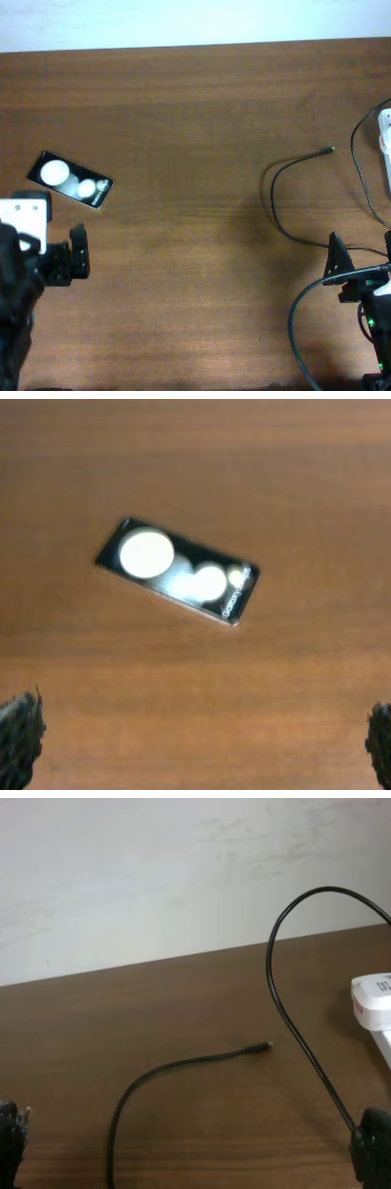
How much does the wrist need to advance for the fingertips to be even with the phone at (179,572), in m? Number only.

0.267

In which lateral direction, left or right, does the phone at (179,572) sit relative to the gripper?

left

